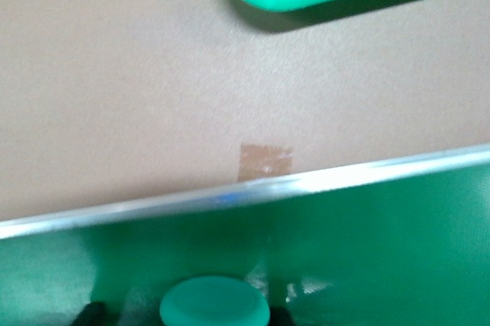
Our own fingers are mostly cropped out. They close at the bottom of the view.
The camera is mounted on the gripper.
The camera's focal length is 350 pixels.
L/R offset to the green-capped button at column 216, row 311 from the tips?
Right by 1.2 cm.
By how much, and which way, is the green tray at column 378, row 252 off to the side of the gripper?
Right by 7.4 cm.
